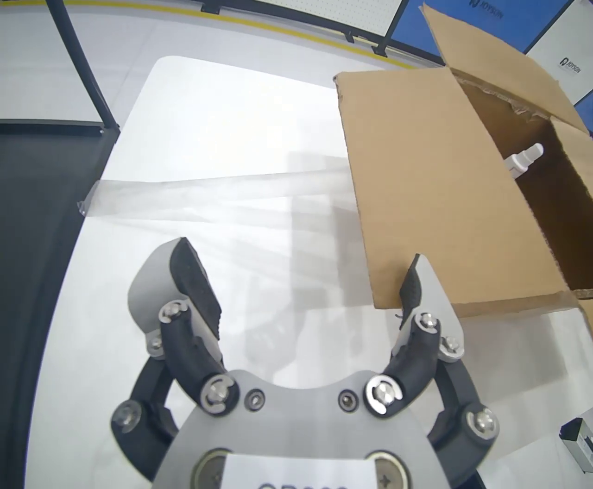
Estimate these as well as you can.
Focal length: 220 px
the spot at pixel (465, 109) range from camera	18.2 cm.
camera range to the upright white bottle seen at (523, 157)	24.3 cm.
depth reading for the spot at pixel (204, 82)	34.9 cm.
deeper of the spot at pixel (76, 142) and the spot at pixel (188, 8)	The spot at pixel (188, 8).
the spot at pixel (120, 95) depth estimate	108.0 cm.
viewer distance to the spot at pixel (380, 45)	191.1 cm.
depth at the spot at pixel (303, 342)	22.4 cm.
